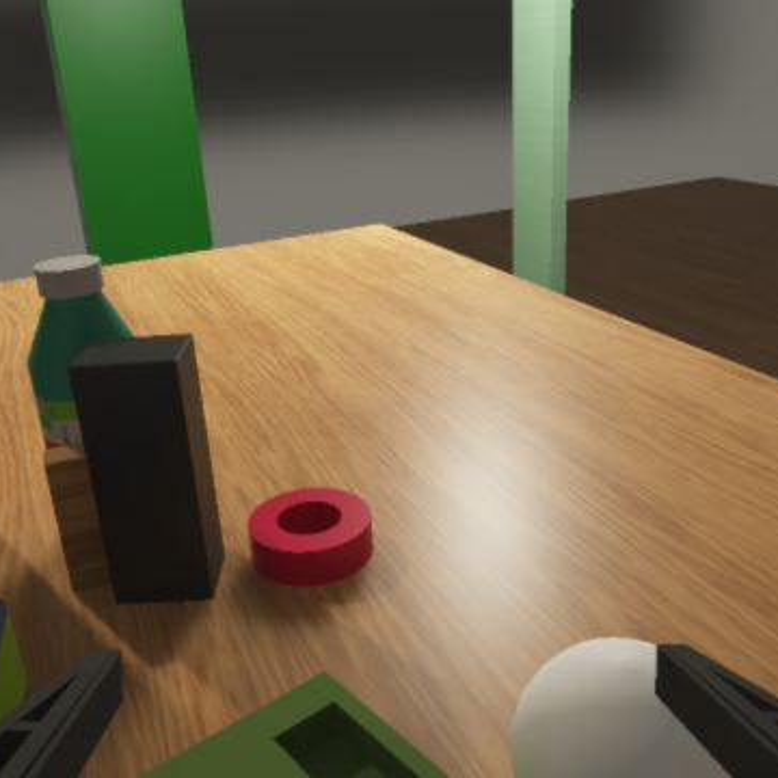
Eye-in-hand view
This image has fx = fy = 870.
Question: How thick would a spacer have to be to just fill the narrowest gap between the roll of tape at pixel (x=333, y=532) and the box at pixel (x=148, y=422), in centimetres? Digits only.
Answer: 1.3

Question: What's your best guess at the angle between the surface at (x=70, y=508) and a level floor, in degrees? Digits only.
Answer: 90

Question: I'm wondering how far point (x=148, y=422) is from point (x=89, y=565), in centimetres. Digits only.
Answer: 9.0

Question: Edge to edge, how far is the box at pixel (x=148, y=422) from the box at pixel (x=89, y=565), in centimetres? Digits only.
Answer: 0.6

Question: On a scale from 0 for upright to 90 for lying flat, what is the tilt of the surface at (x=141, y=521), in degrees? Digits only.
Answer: 0

